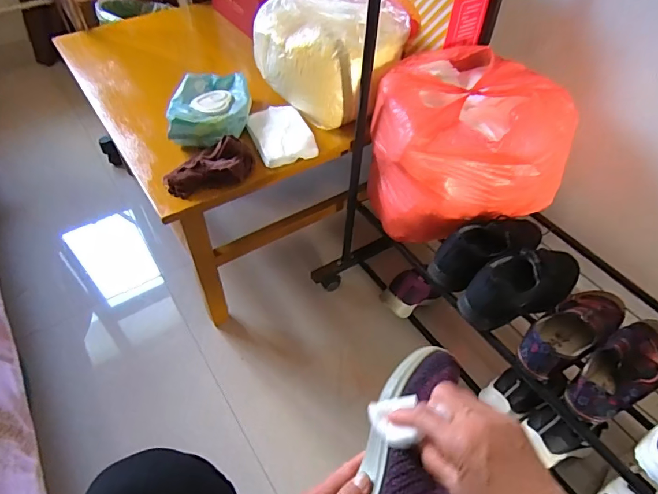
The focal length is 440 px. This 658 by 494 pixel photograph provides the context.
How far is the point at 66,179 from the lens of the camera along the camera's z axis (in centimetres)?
161.1

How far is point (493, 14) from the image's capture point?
0.829m

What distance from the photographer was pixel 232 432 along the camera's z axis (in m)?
0.858

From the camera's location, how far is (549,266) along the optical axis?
712mm

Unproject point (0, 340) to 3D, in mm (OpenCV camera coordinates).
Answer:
(-554, 158, 718)

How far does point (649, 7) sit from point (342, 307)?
2.594ft

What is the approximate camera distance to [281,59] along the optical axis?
81.5 centimetres

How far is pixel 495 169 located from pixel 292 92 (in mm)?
404

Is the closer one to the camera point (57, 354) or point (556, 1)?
point (556, 1)

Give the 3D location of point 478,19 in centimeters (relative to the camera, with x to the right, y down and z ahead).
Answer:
(27.8, -42.2, 83.8)

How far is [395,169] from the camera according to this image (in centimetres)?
76.6

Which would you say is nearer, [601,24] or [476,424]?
[476,424]

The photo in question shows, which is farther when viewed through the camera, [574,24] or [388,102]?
[574,24]

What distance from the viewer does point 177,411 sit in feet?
2.887

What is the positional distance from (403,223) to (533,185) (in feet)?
0.743

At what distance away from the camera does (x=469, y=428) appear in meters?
0.333

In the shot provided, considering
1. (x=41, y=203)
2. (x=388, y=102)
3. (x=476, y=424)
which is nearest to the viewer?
(x=476, y=424)

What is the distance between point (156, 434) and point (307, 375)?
332 mm

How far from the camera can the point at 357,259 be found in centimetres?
109.2

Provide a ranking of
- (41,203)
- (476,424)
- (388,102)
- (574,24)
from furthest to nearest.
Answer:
(41,203)
(574,24)
(388,102)
(476,424)

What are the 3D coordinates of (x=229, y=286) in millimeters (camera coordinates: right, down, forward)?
(-243, 98, 1057)

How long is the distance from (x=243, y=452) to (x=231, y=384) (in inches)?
5.90

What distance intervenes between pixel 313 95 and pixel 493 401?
0.660m
